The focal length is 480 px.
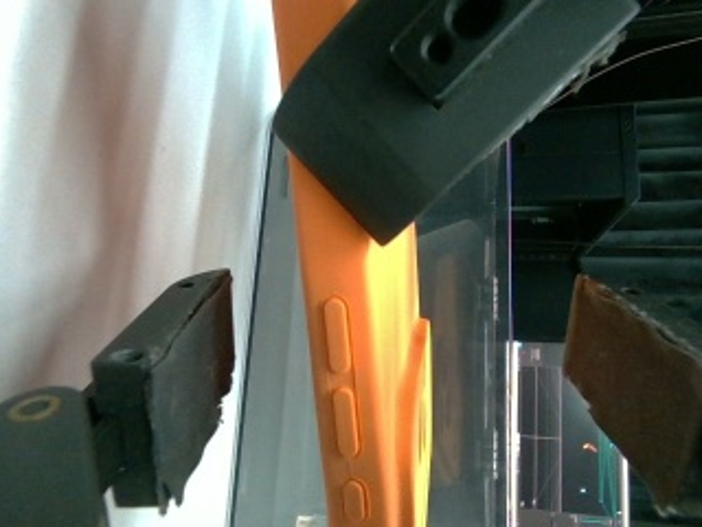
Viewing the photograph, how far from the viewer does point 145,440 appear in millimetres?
65

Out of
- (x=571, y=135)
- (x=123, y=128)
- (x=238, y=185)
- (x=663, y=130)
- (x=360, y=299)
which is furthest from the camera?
(x=663, y=130)

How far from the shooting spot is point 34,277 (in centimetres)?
9.8

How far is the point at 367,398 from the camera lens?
0.06 meters

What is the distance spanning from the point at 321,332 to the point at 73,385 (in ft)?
0.26

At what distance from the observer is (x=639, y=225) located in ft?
7.13

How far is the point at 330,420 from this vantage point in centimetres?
6.1

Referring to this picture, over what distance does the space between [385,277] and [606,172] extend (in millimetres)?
1562

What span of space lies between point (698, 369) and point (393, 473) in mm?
50

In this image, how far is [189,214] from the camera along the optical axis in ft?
0.49

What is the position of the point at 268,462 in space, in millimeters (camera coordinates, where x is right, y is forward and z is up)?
(-30, 174, -73)

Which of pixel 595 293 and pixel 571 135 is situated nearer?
pixel 595 293

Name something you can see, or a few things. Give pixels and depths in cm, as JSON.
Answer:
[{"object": "case", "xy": [371, 363], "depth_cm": 6.0}]

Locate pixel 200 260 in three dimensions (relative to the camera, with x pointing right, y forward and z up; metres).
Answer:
(-0.049, 0.156, 0.001)

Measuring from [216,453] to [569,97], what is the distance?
62.54 inches

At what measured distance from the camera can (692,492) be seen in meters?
0.07

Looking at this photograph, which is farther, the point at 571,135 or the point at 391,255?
the point at 571,135

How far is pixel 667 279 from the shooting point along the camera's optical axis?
2129 mm
